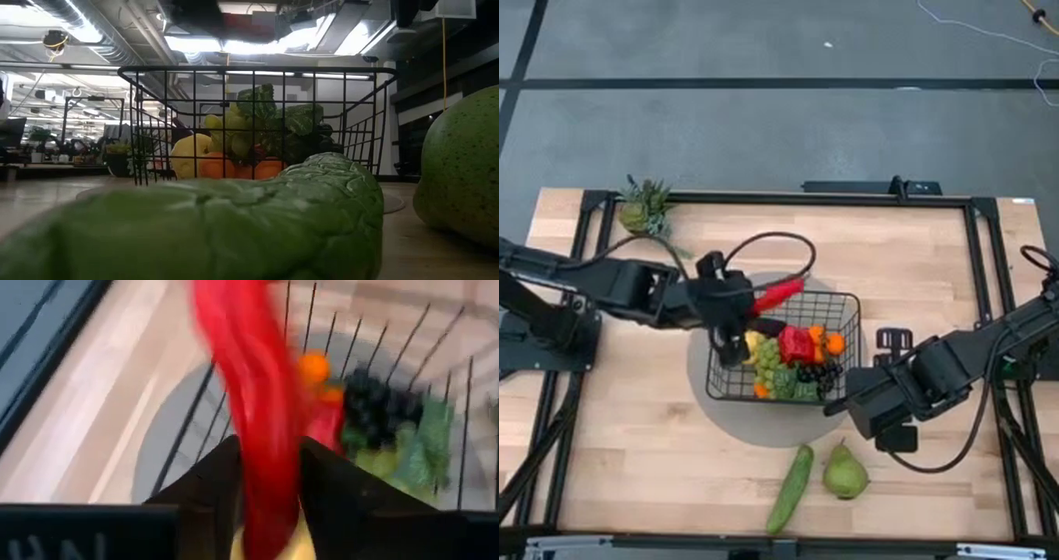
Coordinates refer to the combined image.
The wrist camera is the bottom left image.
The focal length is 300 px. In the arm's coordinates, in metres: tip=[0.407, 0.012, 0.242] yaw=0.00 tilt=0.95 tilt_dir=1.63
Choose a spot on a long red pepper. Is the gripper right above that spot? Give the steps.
Long red pepper: pixel (250, 405)
Going straight down, the gripper lands at: (270, 450)
Offset right in the image ≈ -0.006 m
Offset up in the image ≈ 0.007 m
Image right, in the arm's axes = (cos(yaw), sin(yaw)) = (cos(0.00), sin(0.00)) = (1.000, 0.000)
Image up, in the arm's axes = (-sin(yaw), cos(yaw)) = (0.000, 1.000)
Move = offset right × image right + offset up × image up = -0.006 × (1.000, 0.000) + 0.007 × (0.000, 1.000) = (-0.006, 0.007) m
New position = tip + move = (0.407, 0.012) + (-0.006, 0.007) = (0.401, 0.019) m
Length of the move = √((-0.006)² + 0.007²) = 0.009 m
Lined up (within 0.02 m)? 0.009 < 0.02, so yes
